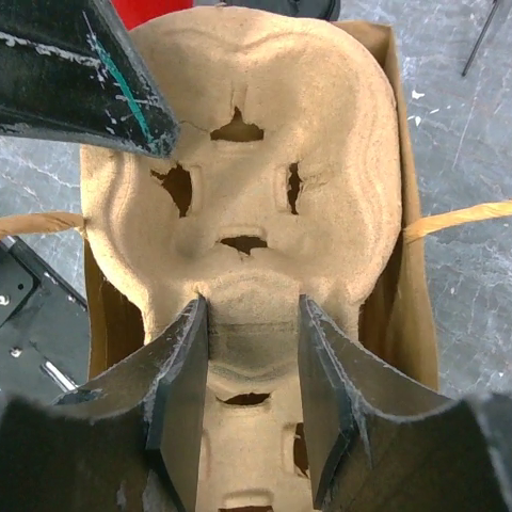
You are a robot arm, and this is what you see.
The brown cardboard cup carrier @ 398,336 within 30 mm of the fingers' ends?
No.

